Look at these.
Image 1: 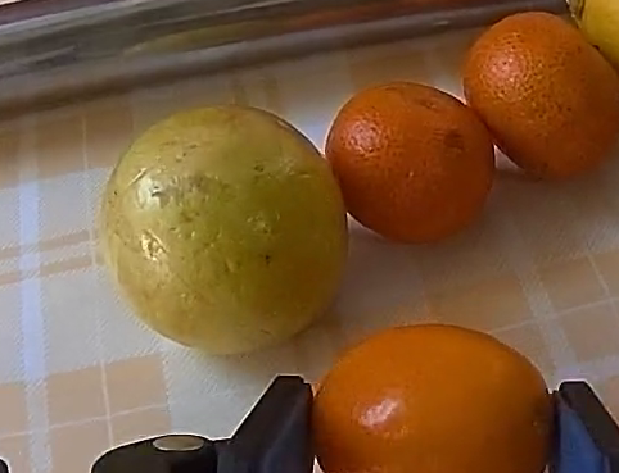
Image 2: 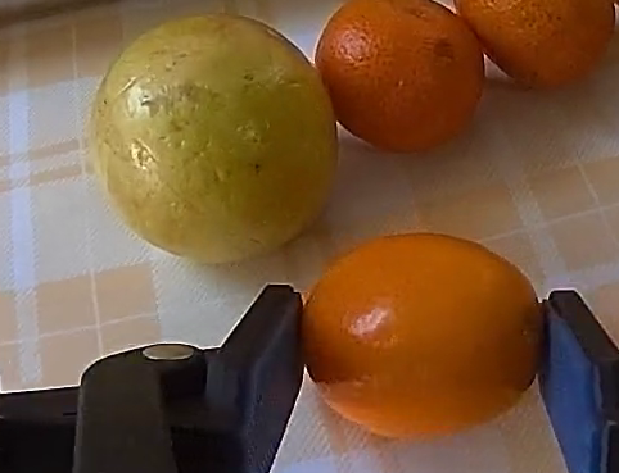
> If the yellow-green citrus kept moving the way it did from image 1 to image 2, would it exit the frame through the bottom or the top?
the top
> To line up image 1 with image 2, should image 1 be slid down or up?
up
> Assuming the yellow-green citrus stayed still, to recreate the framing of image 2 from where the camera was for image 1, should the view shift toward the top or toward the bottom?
toward the bottom
